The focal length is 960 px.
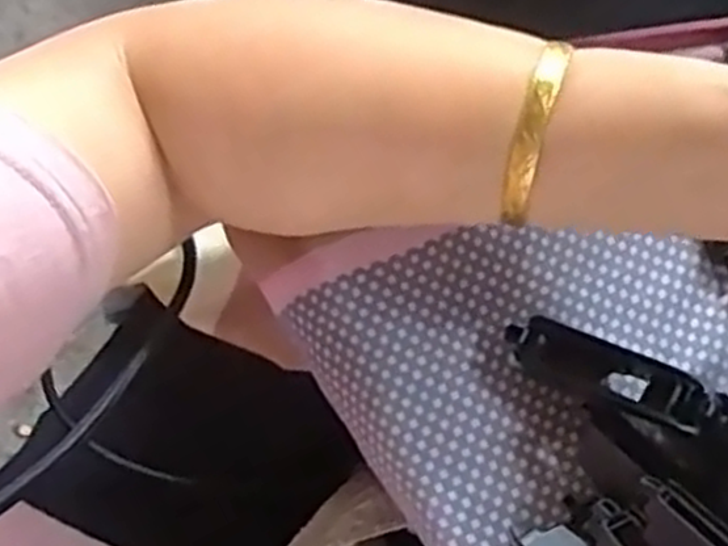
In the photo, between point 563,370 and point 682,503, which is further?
point 563,370

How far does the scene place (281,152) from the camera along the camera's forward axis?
0.31 m

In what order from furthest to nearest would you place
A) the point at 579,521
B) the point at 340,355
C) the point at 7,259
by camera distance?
the point at 340,355, the point at 579,521, the point at 7,259

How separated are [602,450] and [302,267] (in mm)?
128

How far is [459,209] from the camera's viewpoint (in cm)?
30.9

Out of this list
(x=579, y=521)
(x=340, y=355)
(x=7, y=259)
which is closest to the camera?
(x=7, y=259)

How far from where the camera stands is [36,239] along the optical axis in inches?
11.22

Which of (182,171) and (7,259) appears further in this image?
(182,171)

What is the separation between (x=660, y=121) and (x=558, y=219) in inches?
1.76

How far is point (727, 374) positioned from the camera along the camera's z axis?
13.08 inches

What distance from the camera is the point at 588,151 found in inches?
11.09

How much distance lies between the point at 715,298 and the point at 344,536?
7.95 inches

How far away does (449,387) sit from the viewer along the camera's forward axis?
13.24 inches

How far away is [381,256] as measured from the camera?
1.150 ft

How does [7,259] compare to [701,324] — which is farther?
[701,324]

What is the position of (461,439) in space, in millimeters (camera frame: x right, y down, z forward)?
(34, 58, 331)

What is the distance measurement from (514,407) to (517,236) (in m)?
0.06

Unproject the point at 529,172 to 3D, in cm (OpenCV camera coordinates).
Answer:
(5.0, -3.0, 29.1)

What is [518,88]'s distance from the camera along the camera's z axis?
288mm

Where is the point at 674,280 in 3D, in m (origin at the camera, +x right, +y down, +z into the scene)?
(0.113, 0.003, 0.346)

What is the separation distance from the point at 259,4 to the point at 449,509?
179mm

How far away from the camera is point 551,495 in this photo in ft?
1.07

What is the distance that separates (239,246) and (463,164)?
0.11m
